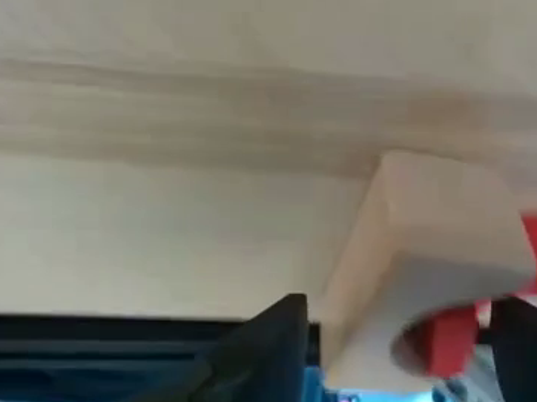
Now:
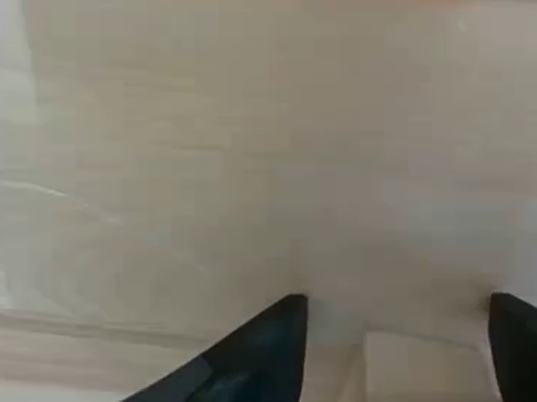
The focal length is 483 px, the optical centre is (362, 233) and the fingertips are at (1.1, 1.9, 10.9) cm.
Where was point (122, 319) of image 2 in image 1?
[54, 48]
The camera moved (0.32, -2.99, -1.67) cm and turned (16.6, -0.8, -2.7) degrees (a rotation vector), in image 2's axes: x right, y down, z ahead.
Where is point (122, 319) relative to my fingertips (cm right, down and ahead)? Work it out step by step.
Same point in image 1: (54, 48)
Lens distortion: small
Without the rotation = (54, 48) rotated by (-16.6, 0.8, 2.7) degrees = (89, 184)
Shift in y = 184 - 319 = -135 px
Pixels from centre = 184 - 233 = -49 px
Depth = (focal length · move down - pixels from centre · move ahead) / shift = (483 · (-2.99) - (-49) · (-1.67)) / (-135) = (-1444.17 - 81.83) / (-135) = -1526 / (-135) = 11.3 cm
Right of the camera = (x - centre x) · depth / focal length = (122 - 362) · 11.3 / 483 = -5.6 cm
Down from the camera = (y - centre y) · depth / focal length = (319 - 233) · 11.3 / 483 = 2.0 cm
Offset = (right, down, depth) - fingertips = (-5.6, 2.0, 11.3) - (1.1, 1.9, 10.9) = (-6.7, 0.1, 0.4) cm
If I closed now, would that point be between the fingertips? no
